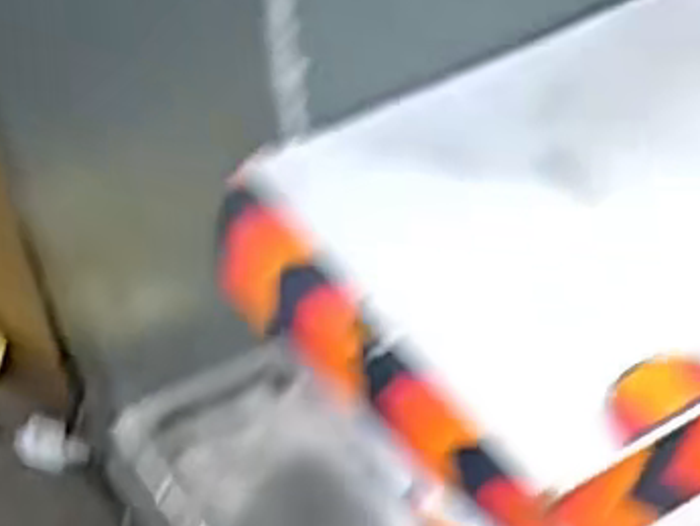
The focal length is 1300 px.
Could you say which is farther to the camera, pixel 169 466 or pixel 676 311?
pixel 169 466

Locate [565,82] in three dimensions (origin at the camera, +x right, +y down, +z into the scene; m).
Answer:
(0.099, -0.084, 0.594)

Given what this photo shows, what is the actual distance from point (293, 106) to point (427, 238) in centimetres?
8.9

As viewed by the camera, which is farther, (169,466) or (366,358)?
(169,466)

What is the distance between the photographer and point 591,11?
2.061ft

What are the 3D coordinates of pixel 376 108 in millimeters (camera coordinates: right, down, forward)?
(12, -69, 587)

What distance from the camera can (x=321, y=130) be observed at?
22.59 inches

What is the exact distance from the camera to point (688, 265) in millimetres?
503

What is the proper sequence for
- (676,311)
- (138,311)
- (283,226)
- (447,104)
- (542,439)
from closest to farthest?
(542,439) < (676,311) < (283,226) < (447,104) < (138,311)

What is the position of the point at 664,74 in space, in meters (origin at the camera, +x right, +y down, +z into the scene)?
(0.145, -0.088, 0.590)

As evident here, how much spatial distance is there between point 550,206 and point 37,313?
3.339 feet

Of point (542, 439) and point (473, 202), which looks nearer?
point (542, 439)

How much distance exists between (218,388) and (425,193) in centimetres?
16.8

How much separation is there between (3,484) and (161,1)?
0.60 meters

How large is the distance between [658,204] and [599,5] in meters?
0.14

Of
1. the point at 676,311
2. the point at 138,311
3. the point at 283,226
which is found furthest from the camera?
the point at 138,311

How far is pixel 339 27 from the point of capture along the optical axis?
1.932 ft

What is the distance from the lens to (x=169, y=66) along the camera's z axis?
3.974 ft

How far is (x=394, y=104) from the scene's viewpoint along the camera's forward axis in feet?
1.93

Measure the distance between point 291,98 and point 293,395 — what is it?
15.0 centimetres

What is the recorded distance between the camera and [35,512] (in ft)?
4.82

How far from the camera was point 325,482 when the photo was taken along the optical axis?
0.61 metres

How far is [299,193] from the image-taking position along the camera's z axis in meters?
0.54
